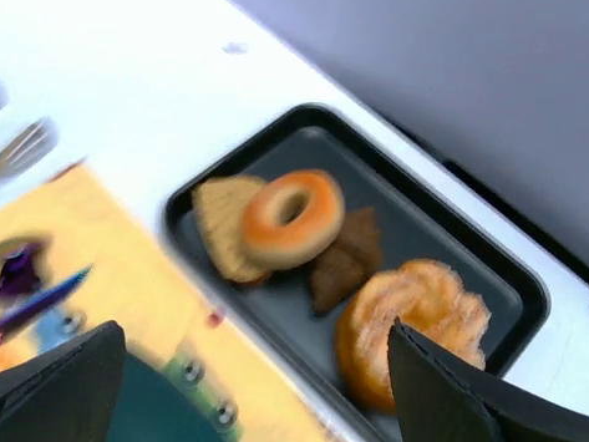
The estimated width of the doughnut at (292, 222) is 4 in.
